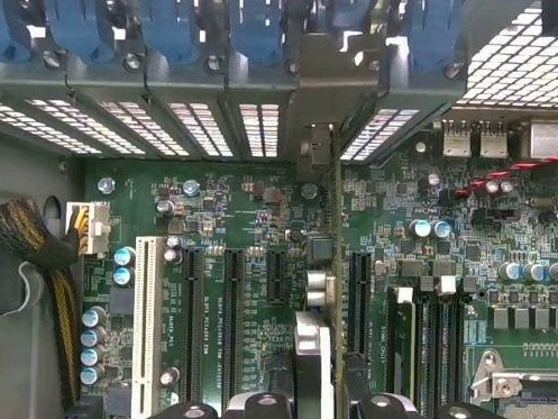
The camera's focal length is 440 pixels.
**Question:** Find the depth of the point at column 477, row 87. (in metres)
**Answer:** Approx. 0.167 metres.

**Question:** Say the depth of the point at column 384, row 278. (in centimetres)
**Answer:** Approx. 21.8 centimetres.

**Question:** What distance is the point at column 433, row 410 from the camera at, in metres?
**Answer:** Approx. 0.210 metres.

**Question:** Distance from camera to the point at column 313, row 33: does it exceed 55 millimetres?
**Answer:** Yes.

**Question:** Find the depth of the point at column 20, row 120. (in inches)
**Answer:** Approx. 5.8 inches.

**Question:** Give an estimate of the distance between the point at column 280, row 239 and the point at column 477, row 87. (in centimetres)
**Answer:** Approx. 11.0 centimetres.

